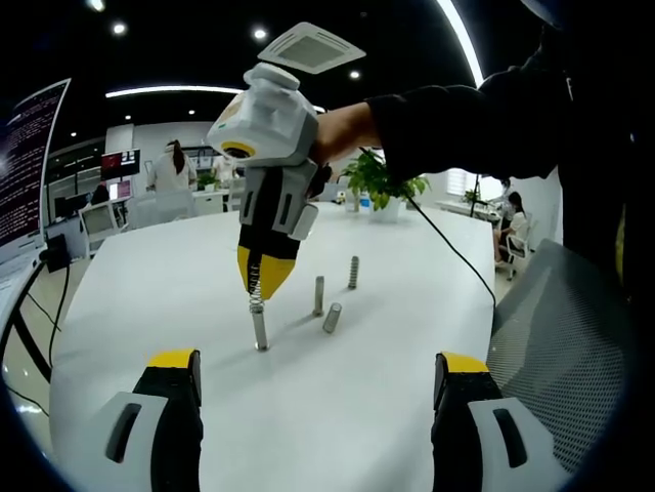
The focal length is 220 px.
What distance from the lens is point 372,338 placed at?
0.255m

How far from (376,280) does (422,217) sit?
101.0 cm

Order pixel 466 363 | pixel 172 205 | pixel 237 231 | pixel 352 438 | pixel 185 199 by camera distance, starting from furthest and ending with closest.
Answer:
1. pixel 185 199
2. pixel 172 205
3. pixel 237 231
4. pixel 352 438
5. pixel 466 363

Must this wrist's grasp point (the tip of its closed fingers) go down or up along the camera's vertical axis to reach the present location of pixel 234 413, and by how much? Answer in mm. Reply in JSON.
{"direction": "down", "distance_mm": 83}

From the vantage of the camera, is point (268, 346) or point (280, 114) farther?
point (268, 346)

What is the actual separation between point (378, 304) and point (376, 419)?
0.652ft

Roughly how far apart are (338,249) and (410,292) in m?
0.256

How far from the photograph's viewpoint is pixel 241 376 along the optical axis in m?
0.186

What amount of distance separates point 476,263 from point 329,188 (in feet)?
4.548

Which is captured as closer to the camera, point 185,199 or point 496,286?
point 185,199

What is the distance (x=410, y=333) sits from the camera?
10.33 inches

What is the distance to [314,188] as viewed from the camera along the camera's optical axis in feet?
0.583

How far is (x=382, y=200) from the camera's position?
89.8cm

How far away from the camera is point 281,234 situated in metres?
0.181

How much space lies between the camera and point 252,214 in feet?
0.655

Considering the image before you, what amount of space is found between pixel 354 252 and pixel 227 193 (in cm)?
286.0

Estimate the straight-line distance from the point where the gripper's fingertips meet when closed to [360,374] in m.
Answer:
0.114

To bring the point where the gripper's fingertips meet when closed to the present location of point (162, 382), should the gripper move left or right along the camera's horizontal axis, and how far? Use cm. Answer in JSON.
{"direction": "left", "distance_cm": 6.2}

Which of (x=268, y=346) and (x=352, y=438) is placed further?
(x=268, y=346)

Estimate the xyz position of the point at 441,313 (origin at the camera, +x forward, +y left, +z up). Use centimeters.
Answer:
(30.4, -19.2, -9.5)

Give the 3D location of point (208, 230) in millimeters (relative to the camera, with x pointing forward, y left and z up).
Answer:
(732, 433, 92)

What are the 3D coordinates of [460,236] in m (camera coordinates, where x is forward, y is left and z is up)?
(0.843, -0.625, 0.083)

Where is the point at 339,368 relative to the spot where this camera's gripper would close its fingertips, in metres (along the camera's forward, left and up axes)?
(0.092, -0.014, -0.063)

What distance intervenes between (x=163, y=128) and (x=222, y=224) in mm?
5482

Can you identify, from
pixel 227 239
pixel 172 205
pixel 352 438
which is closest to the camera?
pixel 352 438

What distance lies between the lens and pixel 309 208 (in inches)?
6.85

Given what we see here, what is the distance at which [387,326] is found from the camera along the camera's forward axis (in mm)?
279
